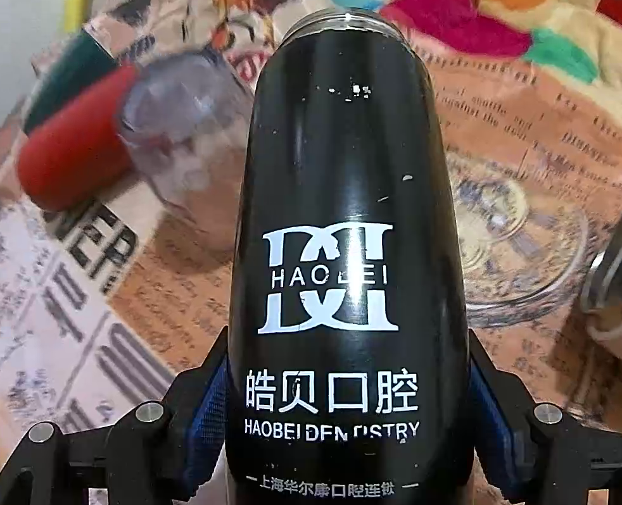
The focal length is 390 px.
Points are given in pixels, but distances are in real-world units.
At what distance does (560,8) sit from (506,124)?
0.245 meters

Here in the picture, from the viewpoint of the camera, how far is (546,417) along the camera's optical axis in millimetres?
64

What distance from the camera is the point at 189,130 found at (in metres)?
0.136

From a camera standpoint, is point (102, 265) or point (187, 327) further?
point (102, 265)

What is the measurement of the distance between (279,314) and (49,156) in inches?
8.34

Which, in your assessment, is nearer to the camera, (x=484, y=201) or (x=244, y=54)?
(x=484, y=201)

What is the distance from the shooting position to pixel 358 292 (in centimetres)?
7.3

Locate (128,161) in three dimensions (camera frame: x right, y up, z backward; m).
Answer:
(-0.118, 0.057, -0.228)

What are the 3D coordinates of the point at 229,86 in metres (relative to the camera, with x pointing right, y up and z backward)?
(-0.033, 0.064, -0.141)

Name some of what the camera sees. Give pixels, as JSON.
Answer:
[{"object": "glass dish", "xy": [519, 237]}]

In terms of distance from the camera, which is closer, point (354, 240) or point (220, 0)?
point (354, 240)

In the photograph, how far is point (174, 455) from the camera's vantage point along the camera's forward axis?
6.7 cm

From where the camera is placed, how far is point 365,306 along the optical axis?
7.2 centimetres

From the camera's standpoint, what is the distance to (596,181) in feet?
0.874

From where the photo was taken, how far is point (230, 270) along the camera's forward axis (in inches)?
7.81

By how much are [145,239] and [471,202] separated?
0.182 m

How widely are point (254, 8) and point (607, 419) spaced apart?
1.460ft

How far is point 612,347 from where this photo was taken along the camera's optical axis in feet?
0.389
